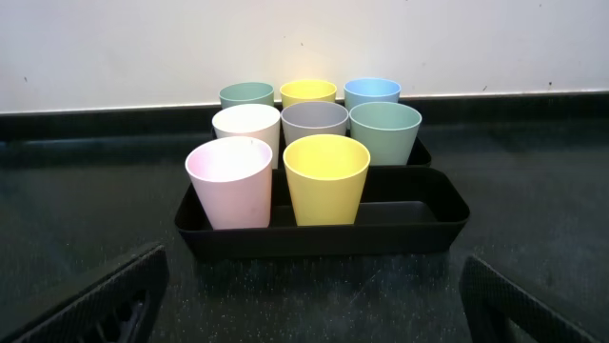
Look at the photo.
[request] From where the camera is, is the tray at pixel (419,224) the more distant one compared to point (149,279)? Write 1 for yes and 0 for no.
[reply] 1
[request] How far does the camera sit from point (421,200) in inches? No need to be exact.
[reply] 13
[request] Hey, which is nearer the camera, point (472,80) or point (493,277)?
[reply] point (493,277)
